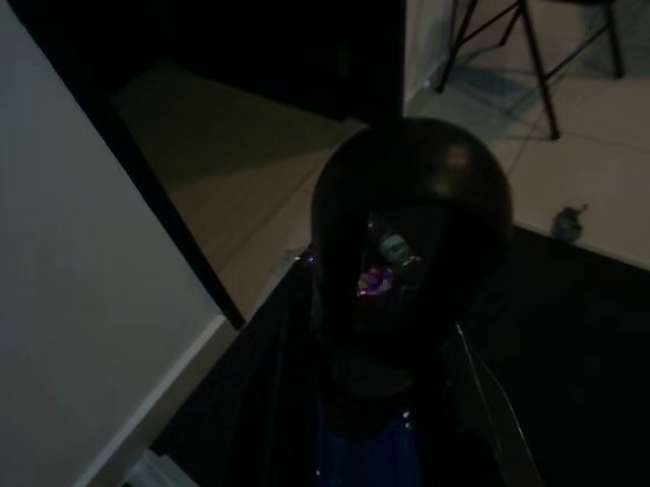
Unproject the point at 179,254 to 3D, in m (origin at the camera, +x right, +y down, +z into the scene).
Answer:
(-0.285, 0.022, 0.802)

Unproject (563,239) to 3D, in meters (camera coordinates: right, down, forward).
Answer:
(0.662, -0.008, 1.158)

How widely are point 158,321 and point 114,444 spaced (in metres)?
0.27

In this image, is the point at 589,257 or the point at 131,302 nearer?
the point at 131,302

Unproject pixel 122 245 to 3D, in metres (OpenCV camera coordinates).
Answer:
(-0.337, 0.003, 0.683)

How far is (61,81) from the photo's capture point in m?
0.51

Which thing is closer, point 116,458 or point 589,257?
point 116,458

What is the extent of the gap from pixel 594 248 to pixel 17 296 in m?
1.29

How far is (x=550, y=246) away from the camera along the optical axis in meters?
1.15

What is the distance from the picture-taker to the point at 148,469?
35.75 inches

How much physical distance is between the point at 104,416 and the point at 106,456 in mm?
102

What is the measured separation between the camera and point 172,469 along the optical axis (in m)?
0.90

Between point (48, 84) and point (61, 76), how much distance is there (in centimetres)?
1.8

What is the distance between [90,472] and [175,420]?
0.19 metres

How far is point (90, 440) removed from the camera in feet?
2.58

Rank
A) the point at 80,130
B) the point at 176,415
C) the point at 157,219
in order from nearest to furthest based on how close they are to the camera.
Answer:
the point at 80,130, the point at 157,219, the point at 176,415

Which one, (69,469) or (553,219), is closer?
(69,469)

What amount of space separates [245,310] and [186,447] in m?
0.36

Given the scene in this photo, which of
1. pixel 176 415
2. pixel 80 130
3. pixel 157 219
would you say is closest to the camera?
pixel 80 130

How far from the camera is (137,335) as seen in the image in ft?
2.59

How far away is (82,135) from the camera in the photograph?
0.56 m

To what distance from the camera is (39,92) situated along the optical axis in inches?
19.45

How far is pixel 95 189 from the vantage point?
0.60 m
